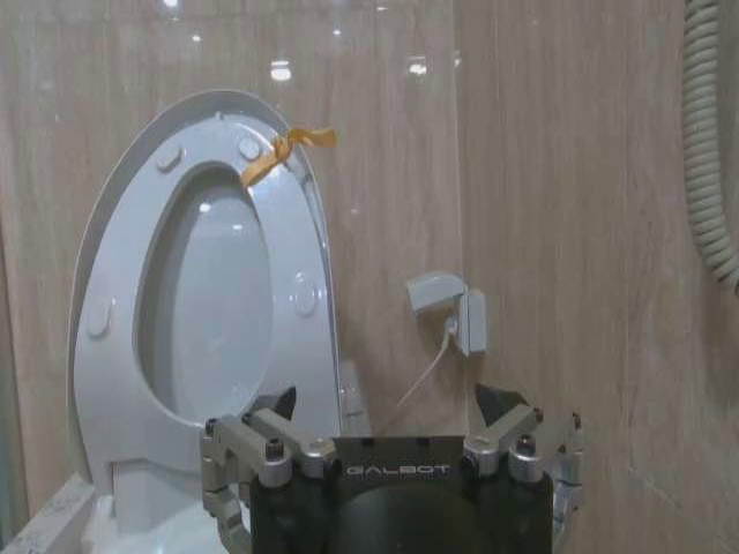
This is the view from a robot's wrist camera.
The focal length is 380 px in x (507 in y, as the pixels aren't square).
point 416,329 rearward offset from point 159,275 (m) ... 0.334
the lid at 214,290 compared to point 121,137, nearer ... lid at 214,290
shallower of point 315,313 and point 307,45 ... point 315,313
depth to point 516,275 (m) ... 0.617
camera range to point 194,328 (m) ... 0.559
